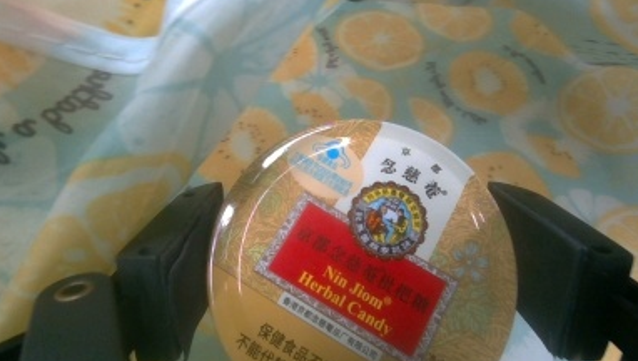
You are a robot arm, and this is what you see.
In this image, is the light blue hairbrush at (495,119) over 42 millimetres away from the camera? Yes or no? light blue hairbrush not found
